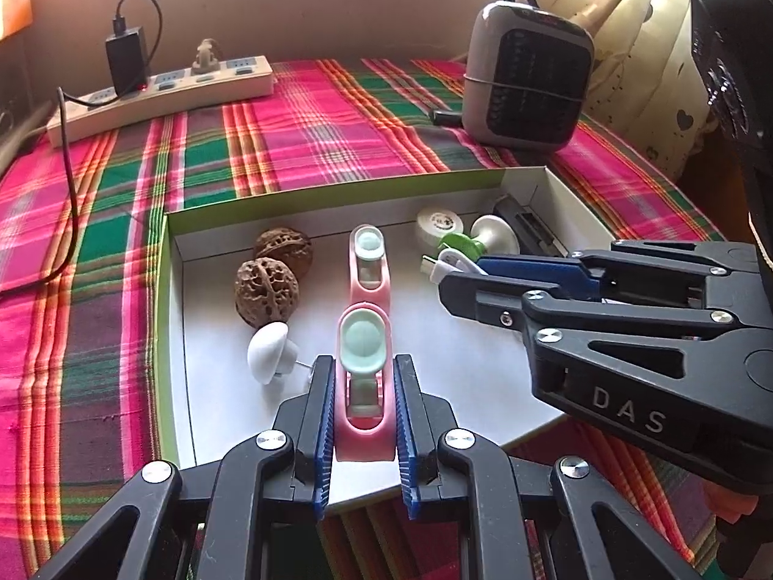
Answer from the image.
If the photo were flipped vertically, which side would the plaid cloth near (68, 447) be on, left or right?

left

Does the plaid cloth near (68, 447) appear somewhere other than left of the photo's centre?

no

